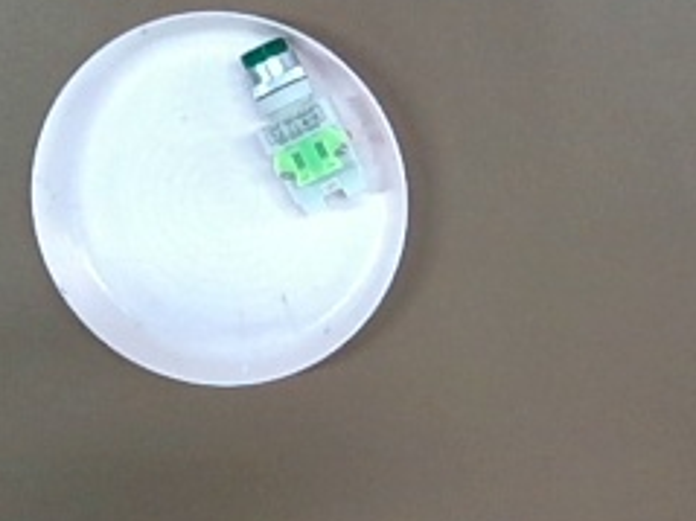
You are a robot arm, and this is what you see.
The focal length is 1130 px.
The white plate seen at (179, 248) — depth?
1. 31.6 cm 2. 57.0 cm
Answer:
2
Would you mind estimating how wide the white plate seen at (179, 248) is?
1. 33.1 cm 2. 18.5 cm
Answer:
2
